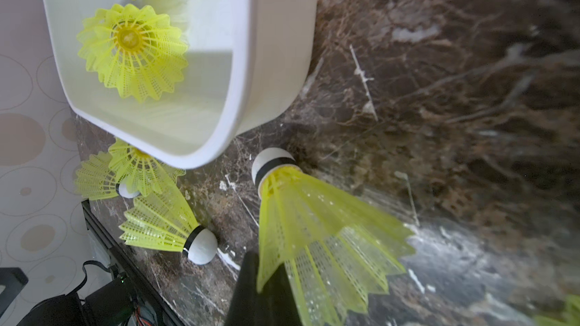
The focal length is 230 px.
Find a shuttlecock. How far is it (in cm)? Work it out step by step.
Position in the image: (161, 225)
Edge pixels: (130, 209), (210, 231)
Size in the image = sqrt((210 - 130)^2 + (231 - 209)^2) = 83 px
True size ≈ 7.0 cm
Distance = focal length * true size / size in the image = 230 * 7.0 / 83 = 19.4 cm
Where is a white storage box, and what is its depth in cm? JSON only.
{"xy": [241, 1], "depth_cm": 6.1}
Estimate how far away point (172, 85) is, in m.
0.19
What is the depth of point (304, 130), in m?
0.13
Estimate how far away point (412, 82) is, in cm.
9.6
